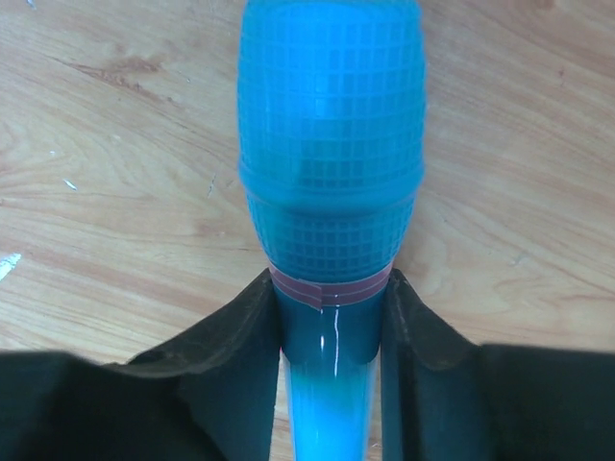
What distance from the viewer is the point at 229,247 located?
14.7 cm

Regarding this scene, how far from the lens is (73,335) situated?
0.18 metres

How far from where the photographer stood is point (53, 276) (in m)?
0.16

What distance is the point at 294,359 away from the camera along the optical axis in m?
0.12

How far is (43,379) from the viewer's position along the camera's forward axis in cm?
3.9

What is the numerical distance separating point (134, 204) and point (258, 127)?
0.08 meters

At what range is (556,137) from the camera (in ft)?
0.38

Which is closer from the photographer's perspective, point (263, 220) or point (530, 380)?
point (530, 380)

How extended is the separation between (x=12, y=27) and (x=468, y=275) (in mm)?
157

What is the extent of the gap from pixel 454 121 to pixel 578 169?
4.4 cm

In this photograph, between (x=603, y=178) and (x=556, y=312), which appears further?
(x=556, y=312)

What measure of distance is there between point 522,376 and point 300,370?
0.10m

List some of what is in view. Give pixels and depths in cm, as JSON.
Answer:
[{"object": "light blue microphone", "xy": [329, 143], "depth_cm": 7.7}]

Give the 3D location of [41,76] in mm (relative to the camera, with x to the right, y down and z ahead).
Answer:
(-74, -43, 121)

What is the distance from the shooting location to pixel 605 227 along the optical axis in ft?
0.43

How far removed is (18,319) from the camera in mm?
174

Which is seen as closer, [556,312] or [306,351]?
[306,351]

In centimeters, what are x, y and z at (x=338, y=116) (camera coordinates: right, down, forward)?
(0.6, -2.1, 7.4)
